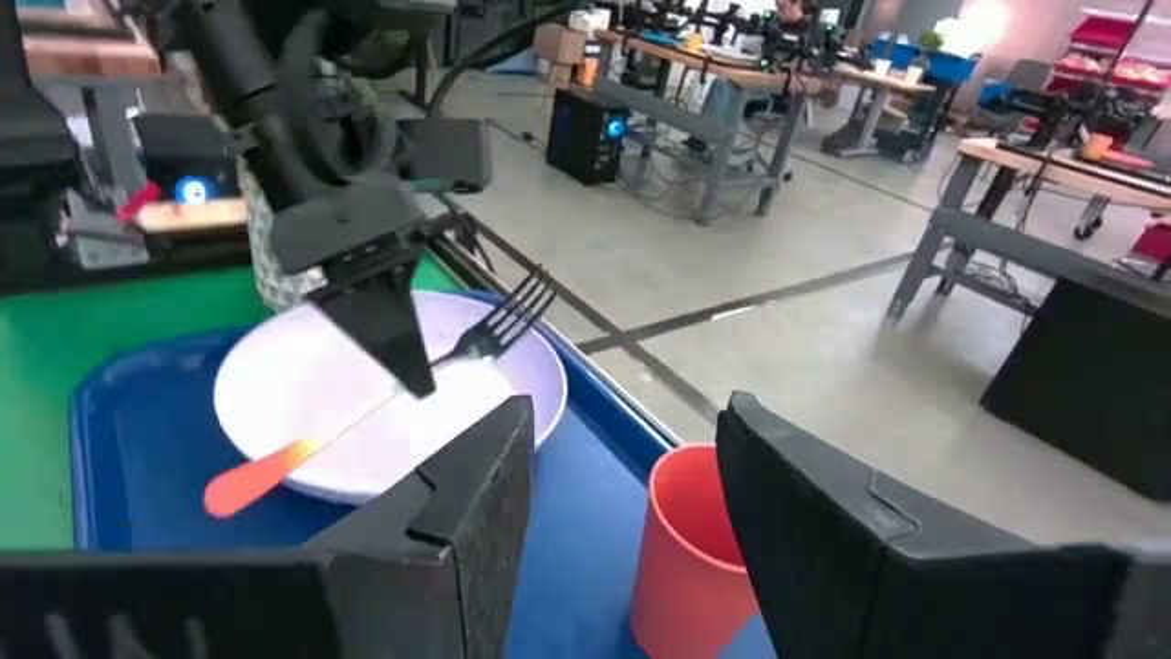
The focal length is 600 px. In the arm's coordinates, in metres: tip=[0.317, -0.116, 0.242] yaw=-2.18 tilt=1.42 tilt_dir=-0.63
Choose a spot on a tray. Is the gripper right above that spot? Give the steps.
Tray: pixel (152, 447)
Spot straight below the gripper: below the picture
Offset right in the picture ≈ -0.259 m
Offset up in the picture ≈ 0.209 m
Picture right, in the arm's axes = (cos(yaw), sin(yaw)) = (cos(-2.18), sin(-2.18)) = (-0.572, -0.820)
Picture up, in the arm's axes = (-sin(yaw), cos(yaw)) = (0.820, -0.572)
Move = offset right × picture right + offset up × picture up = -0.259 × (-0.572, -0.820) + 0.209 × (0.820, -0.572) = (0.320, 0.093) m
Goal = tip + move = (0.317, -0.116) + (0.320, 0.093) = (0.637, -0.023) m
Distance to move = √(0.320² + 0.093²) = 0.333 m
Lined up (within 0.02 m)? 0.333 ≥ 0.02, so no
